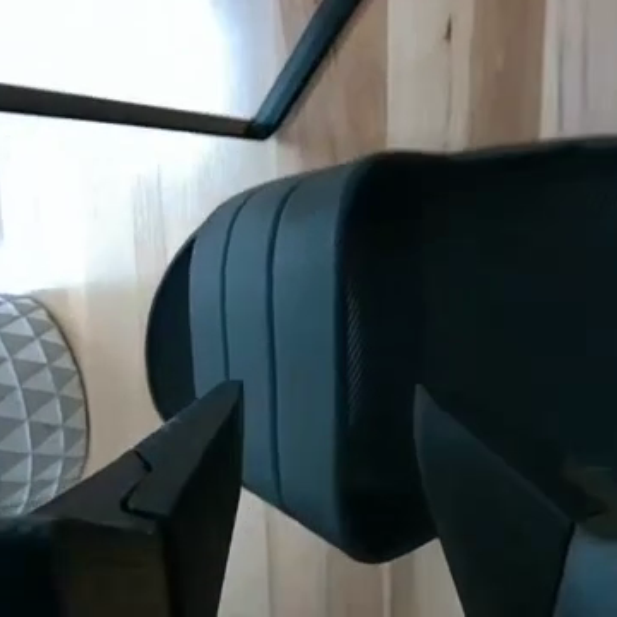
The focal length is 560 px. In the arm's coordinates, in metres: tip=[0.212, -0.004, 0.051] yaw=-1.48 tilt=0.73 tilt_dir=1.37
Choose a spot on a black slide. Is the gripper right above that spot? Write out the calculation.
Black slide: pixel (542, 326)
Going straight down, the gripper lands at: (365, 399)
Gap right in the image ~ 0.024 m
Gap up in the image ~ 0.014 m
Image right, in the arm's axes = (cos(yaw), sin(yaw)) = (cos(-1.48), sin(-1.48)) = (0.091, -0.996)
Image up, in the arm's axes = (-sin(yaw), cos(yaw)) = (0.996, 0.091)
Move = gap right * image right + gap up * image up = 0.024 * (0.091, -0.996) + 0.014 * (0.996, 0.091) = (0.016, -0.023) m
Goal = tip + move = (0.212, -0.004) + (0.016, -0.023) = (0.228, -0.027) m
Distance to move = sqrt(0.016**2 + (-0.023)**2) = 0.028 m
Lined up (within 0.02 m)? 0.028 >= 0.02, so no
